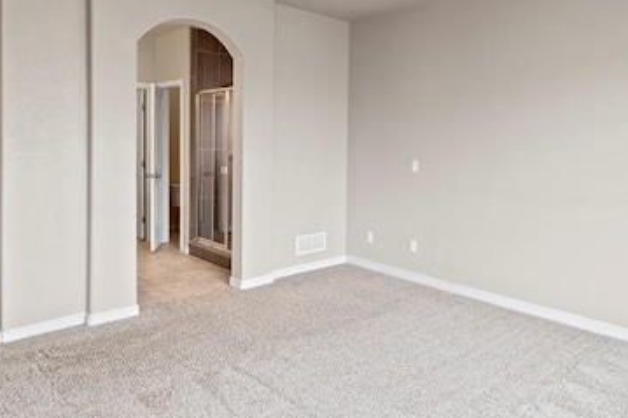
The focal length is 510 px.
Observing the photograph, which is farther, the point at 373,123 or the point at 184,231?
the point at 184,231

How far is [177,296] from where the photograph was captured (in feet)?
16.0

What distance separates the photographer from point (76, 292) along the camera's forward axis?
420 centimetres

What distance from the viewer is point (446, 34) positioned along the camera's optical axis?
4585 mm

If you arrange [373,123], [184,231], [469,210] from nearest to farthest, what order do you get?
[469,210], [373,123], [184,231]

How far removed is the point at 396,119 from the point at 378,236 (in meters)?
1.29

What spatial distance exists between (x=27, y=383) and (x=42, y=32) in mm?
2319

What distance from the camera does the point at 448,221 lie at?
4.79 metres

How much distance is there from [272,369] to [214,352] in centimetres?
50

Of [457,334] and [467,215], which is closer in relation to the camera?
[457,334]

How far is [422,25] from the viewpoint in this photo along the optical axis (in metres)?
4.81

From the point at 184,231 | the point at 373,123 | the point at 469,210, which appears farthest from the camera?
the point at 184,231

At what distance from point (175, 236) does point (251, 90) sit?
3352 mm

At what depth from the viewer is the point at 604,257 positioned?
3.61 metres

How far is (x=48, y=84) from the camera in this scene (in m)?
3.88

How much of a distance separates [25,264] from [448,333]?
3059mm

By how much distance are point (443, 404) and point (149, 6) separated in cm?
362

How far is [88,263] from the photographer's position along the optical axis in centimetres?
421

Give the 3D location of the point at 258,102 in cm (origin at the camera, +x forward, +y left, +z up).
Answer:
(495, 51, 104)

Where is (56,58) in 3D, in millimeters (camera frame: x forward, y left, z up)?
(3891, 1823, 1102)

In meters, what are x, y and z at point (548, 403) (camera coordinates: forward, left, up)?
(2.78, -1.30, -1.07)

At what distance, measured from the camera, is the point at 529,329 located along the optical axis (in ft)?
12.5

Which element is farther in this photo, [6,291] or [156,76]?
[156,76]
